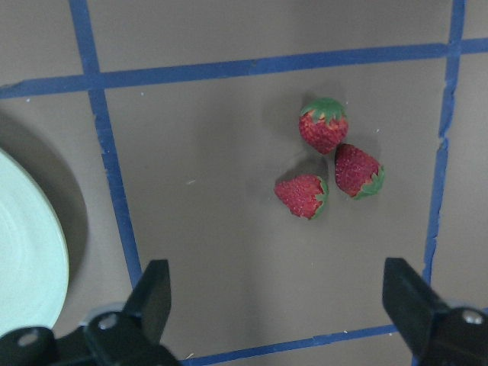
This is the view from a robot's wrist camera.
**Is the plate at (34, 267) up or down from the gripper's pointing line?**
down

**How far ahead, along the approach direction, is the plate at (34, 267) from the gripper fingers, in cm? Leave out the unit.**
7.1

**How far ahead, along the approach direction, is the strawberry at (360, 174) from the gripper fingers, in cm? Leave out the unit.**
8.4

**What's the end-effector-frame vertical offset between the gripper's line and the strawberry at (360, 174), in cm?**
up: 2.7

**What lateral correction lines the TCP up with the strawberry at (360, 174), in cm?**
right: 5.9

